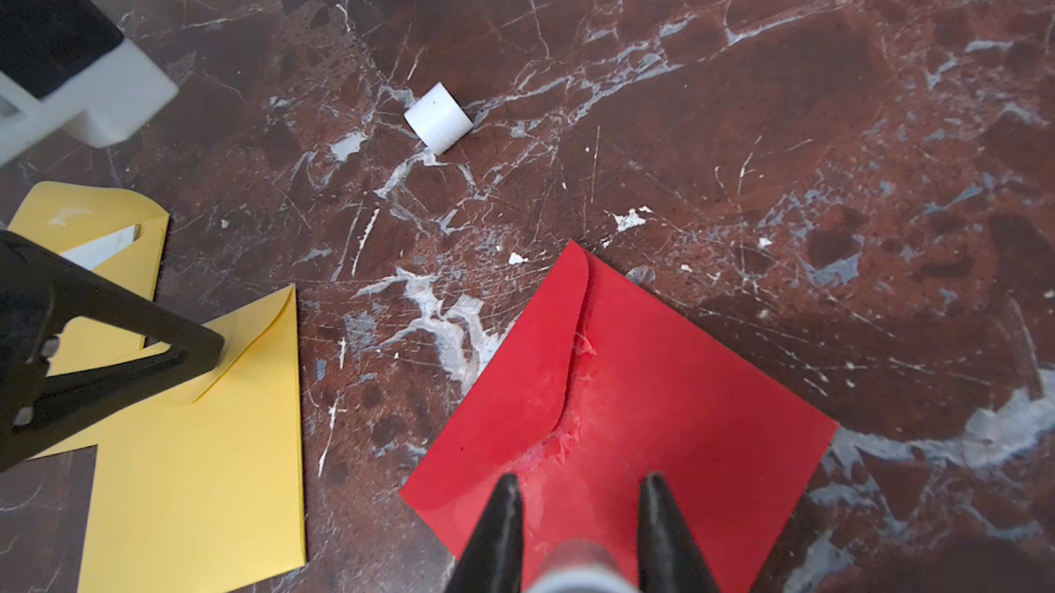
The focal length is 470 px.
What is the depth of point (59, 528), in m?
0.21
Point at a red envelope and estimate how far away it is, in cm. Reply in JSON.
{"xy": [608, 395], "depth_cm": 16.7}
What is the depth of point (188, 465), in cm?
20.5
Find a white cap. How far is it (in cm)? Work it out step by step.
Location: (438, 120)
Edges: (418, 136), (457, 103)
Size in the image = sqrt((457 - 418)**2 + (136 - 103)**2) = 51 px
Actual size ~ 2.2 cm
Depth = focal length * actual size / size in the image = 470 * 2.2 / 51 = 20.3 cm
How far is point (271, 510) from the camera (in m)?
0.19
